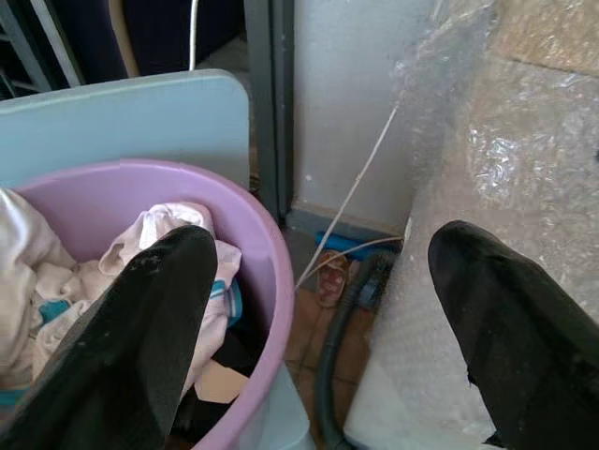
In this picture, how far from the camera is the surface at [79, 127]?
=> 398 mm
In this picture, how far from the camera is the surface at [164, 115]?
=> 429 mm
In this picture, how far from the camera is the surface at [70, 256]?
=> 401 mm
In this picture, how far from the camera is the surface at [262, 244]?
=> 378 mm
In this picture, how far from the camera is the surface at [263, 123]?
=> 896 mm
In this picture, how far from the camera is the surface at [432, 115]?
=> 241 mm
